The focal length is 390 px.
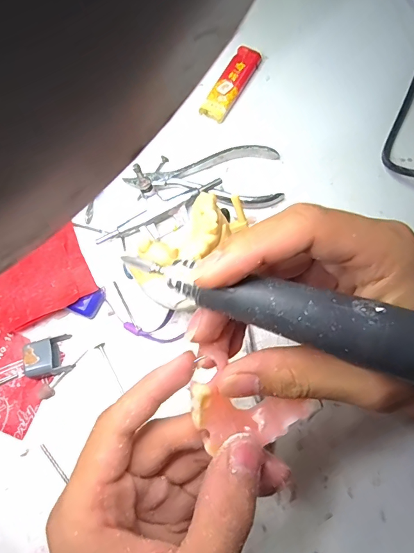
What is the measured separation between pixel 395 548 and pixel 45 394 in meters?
0.232

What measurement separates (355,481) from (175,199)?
0.731 ft

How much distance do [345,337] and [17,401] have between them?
0.727 ft

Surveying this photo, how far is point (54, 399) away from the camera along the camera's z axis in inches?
10.21

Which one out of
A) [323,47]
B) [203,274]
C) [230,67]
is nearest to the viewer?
[203,274]

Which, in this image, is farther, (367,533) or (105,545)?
(367,533)

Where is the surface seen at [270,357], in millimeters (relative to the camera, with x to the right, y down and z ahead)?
(25, 32, 155)

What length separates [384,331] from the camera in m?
0.131

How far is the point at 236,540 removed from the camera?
0.463 ft

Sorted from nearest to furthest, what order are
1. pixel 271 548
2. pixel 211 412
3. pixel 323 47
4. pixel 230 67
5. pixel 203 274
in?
pixel 203 274
pixel 211 412
pixel 271 548
pixel 230 67
pixel 323 47

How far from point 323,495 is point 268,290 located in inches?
6.61

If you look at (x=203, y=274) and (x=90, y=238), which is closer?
(x=203, y=274)

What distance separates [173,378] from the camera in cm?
16.8

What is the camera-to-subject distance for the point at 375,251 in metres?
0.142

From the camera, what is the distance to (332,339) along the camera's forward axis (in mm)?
134

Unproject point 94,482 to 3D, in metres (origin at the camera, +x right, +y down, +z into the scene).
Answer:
(-0.043, 0.080, 0.152)

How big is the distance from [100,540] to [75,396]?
126 millimetres

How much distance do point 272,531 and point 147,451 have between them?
0.382 feet

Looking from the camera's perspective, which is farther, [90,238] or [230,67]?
[230,67]

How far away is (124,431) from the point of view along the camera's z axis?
15.9 centimetres

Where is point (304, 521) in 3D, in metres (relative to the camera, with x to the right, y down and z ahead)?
(0.058, 0.145, 0.234)

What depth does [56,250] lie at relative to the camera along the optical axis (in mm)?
280

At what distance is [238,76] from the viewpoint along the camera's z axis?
339 mm
